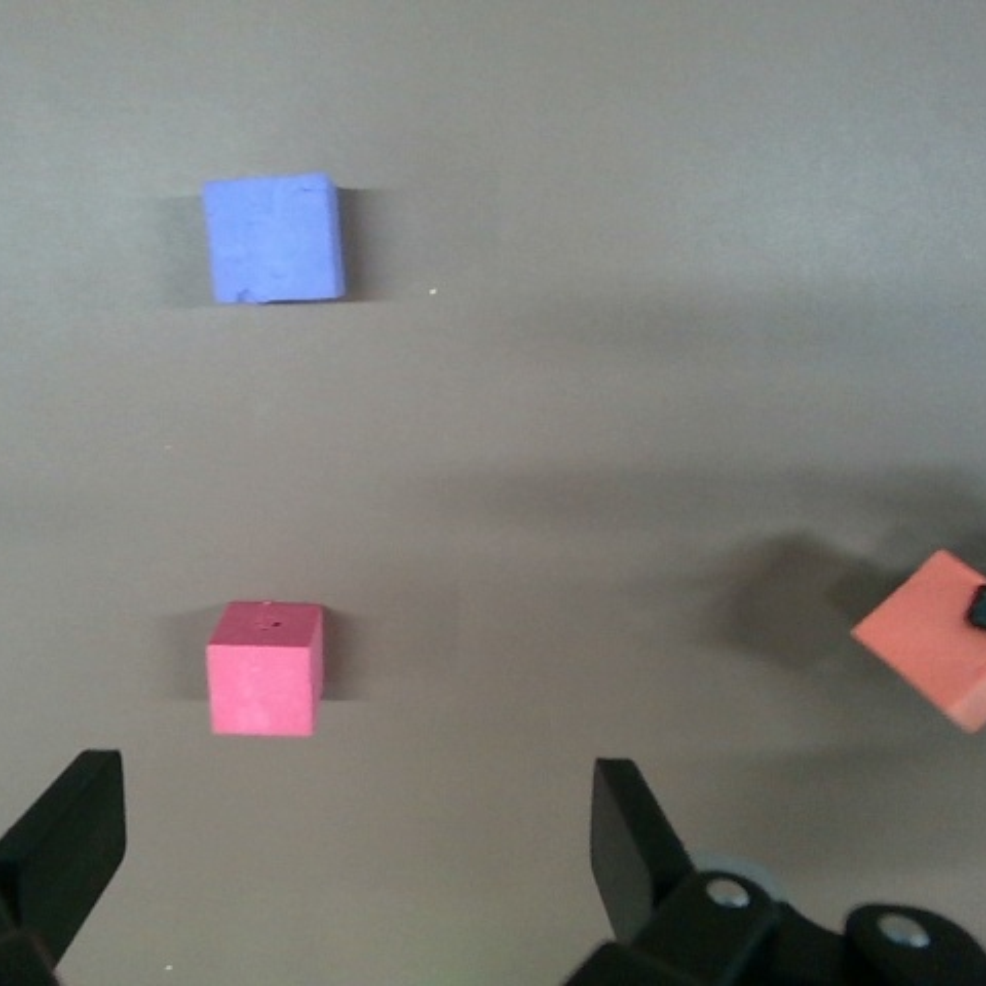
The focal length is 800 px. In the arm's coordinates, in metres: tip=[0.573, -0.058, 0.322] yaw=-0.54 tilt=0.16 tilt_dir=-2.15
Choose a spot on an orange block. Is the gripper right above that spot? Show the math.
Orange block: at (966, 668)
Where the gripper would land: (394, 468)
Error right in the image ≈ 0.300 m
Error up in the image ≈ -0.093 m
Image right, in the arm's axes = (cos(yaw), sin(yaw)) = (cos(-0.54), sin(-0.54)) = (0.858, -0.514)
Image up, in the arm's axes = (-sin(yaw), cos(yaw)) = (0.514, 0.858)
Move = error right × image right + error up × image up = 0.300 × (0.858, -0.514) + (-0.093) × (0.514, 0.858) = (0.210, -0.234) m
New position = tip + move = (0.573, -0.058) + (0.210, -0.234) = (0.783, -0.292) m
Length of the move = √(0.210² + (-0.234)²) = 0.314 m
Lined up (within 0.02 m)? 0.314 ≥ 0.02, so no
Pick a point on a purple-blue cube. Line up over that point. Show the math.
Purple-blue cube: at (272, 226)
Where the gripper would land: (394, 468)
Error right in the image ≈ -0.057 m
Error up in the image ≈ 0.135 m
Image right, in the arm's axes = (cos(yaw), sin(yaw)) = (cos(-0.54), sin(-0.54)) = (0.858, -0.514)
Image up, in the arm's axes = (-sin(yaw), cos(yaw)) = (0.514, 0.858)
Move = error right × image right + error up × image up = -0.057 × (0.858, -0.514) + 0.135 × (0.514, 0.858) = (0.020, 0.145) m
New position = tip + move = (0.573, -0.058) + (0.020, 0.145) = (0.593, 0.087) m
Length of the move = √(0.020² + 0.145²) = 0.146 m
Already lined up (within 0.02 m)? 0.146 ≥ 0.02, so no
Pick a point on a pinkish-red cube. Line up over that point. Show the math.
Pinkish-red cube: at (263, 652)
Where the gripper would land: (394, 468)
Error right in the image ≈ -0.076 m
Error up in the image ≈ -0.095 m
Image right, in the arm's axes = (cos(yaw), sin(yaw)) = (cos(-0.54), sin(-0.54)) = (0.858, -0.514)
Image up, in the arm's axes = (-sin(yaw), cos(yaw)) = (0.514, 0.858)
Move = error right × image right + error up × image up = -0.076 × (0.858, -0.514) + (-0.095) × (0.514, 0.858) = (-0.114, -0.042) m
New position = tip + move = (0.573, -0.058) + (-0.114, -0.042) = (0.459, -0.100) m
Length of the move = √((-0.114)² + (-0.042)²) = 0.121 m
Already lined up (within 0.02 m)? 0.121 ≥ 0.02, so no
